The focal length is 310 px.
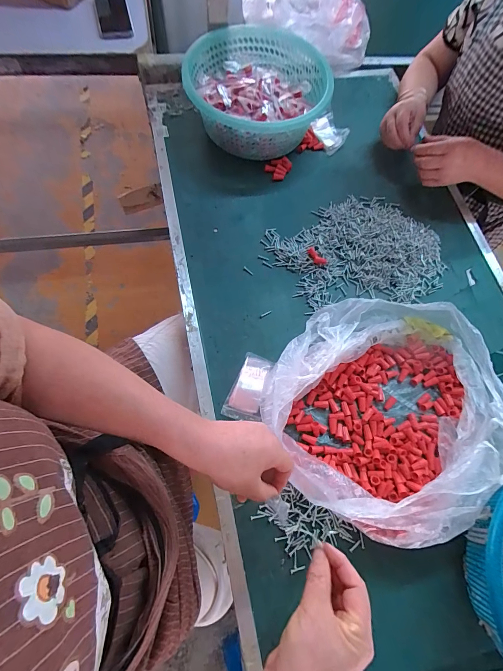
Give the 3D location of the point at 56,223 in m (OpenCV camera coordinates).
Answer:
(-0.933, -0.536, 1.527)

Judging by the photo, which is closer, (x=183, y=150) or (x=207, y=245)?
(x=207, y=245)

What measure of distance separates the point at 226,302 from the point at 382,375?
0.286 m

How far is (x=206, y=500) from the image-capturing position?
1291 mm

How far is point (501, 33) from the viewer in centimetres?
60.7

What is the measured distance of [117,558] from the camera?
290 millimetres

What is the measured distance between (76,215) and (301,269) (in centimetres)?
139.2

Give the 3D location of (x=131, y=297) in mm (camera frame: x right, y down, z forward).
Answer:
(-514, -164, 1364)

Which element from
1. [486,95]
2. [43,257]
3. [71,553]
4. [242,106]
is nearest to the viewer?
[71,553]

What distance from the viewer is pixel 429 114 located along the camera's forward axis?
858 millimetres

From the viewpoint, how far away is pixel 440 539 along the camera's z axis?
0.376 m

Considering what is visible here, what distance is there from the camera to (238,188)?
0.626 m

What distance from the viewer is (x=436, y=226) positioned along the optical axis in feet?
2.076

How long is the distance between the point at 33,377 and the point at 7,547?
152 millimetres

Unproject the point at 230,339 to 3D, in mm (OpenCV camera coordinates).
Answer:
(-33, 7, 510)

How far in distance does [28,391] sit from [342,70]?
0.937 meters

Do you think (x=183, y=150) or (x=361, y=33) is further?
(x=361, y=33)

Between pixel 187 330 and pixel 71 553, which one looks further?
pixel 187 330

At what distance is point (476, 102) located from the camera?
0.657m

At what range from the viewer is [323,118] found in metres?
0.682

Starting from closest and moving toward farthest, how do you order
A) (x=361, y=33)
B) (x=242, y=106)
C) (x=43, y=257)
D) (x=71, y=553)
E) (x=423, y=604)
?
(x=71, y=553) → (x=423, y=604) → (x=242, y=106) → (x=361, y=33) → (x=43, y=257)

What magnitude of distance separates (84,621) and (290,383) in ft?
0.931

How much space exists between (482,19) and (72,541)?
1.045 m
